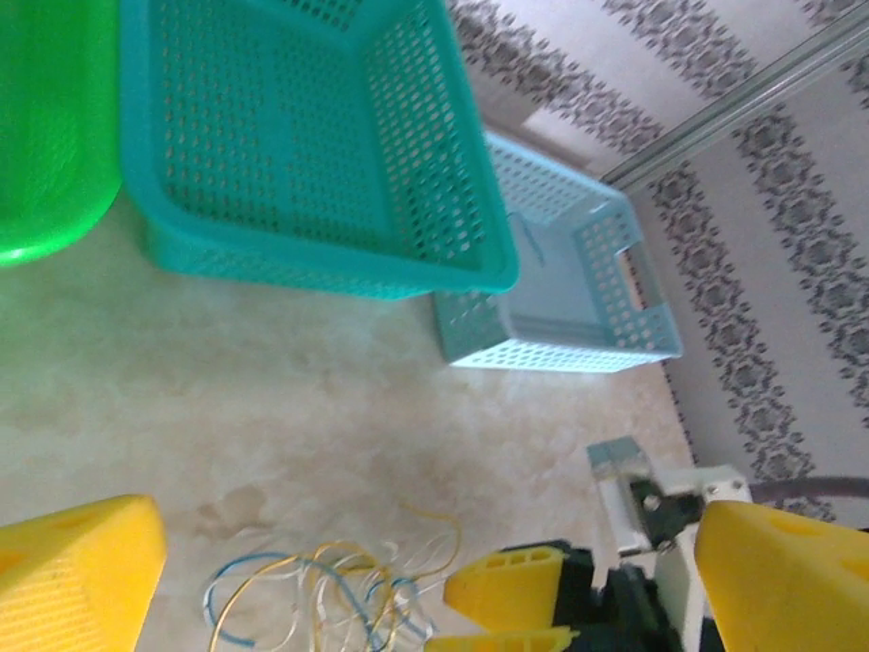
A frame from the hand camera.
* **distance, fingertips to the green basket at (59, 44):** 32.8 cm.
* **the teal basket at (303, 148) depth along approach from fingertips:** 39.2 cm.
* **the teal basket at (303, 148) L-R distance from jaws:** 10.5 cm left.
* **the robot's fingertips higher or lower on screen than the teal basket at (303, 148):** Lower.
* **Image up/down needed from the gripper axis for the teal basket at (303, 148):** Up.
